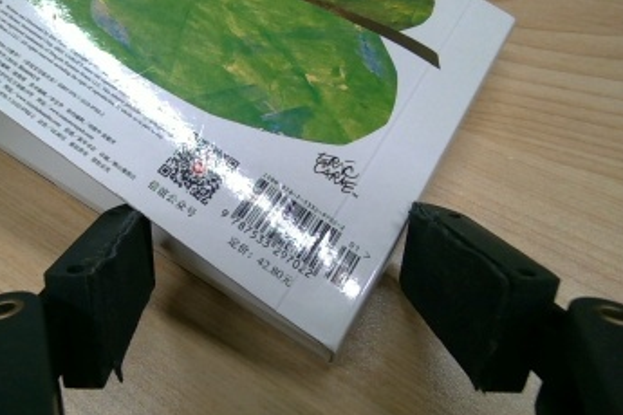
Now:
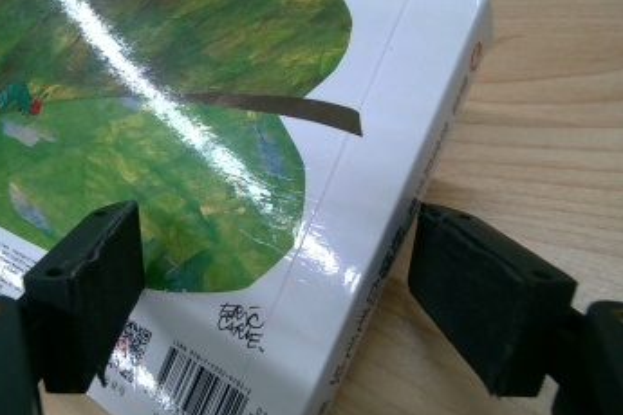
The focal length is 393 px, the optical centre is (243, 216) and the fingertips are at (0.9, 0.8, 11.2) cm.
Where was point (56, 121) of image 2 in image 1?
out of view
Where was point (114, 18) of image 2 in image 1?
out of view
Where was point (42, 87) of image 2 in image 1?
out of view
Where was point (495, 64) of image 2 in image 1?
[519, 11]
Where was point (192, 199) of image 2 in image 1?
[298, 66]
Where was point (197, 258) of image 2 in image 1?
[298, 111]
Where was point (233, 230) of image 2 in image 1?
[335, 99]
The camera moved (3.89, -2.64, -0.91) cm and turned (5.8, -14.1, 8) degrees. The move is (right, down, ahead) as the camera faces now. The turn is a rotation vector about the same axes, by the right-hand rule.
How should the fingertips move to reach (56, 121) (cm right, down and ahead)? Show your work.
Match in image 1: out of view, so can't triangulate
Depth by eye ≈ 11.8 cm
Right of the camera = (x − centre x) × depth / focal length = (56 − 243) × 11.8 / 393 = -5.6 cm
Down from the camera = (y − centre y) × depth / focal length = (121 − 216) × 11.8 / 393 = -2.9 cm
Offset = (right, down, depth) − fingertips = (-5.6, -2.9, 11.8) − (0.9, 0.8, 11.2) = (-6.5, -3.7, 0.6) cm
Is that point where the fingertips would close? no
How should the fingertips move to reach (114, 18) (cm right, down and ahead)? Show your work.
Match in image 1: out of view, so can't triangulate
Depth by eye ≈ 11.6 cm
Right of the camera = (x − centre x) × depth / focal length = (114 − 243) × 11.6 / 393 = -3.8 cm
Down from the camera = (y − centre y) × depth / focal length = (18 − 216) × 11.6 / 393 = -5.8 cm
Offset = (right, down, depth) − fingertips = (-3.8, -5.8, 11.6) − (0.9, 0.8, 11.2) = (-4.7, -6.6, 0.4) cm
Is that point where the fingertips would close? no
